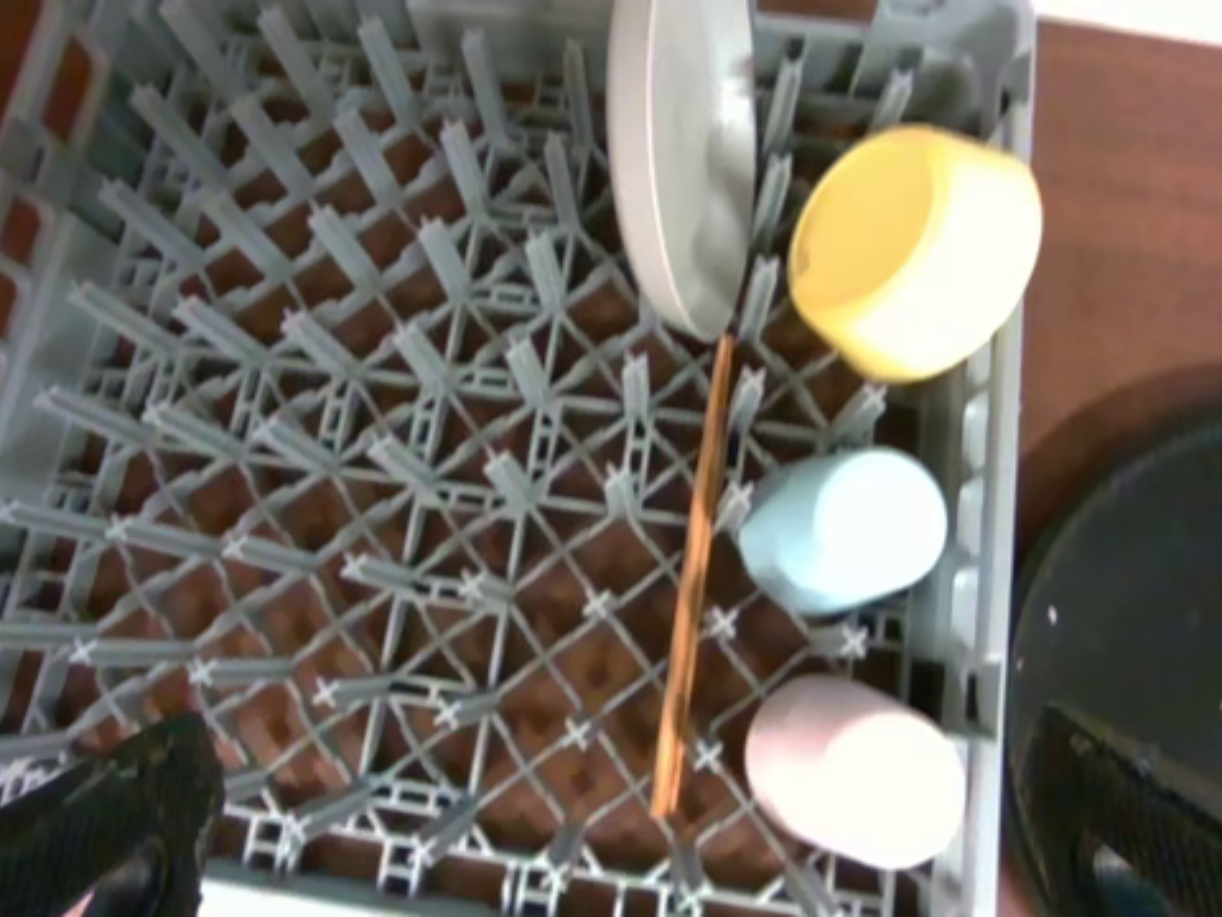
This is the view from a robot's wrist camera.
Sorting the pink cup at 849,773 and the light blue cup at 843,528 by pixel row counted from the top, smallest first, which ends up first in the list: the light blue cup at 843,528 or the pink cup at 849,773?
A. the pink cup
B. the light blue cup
B

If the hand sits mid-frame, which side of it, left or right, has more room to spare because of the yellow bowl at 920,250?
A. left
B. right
A

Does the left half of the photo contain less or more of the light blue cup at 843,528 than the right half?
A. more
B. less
B

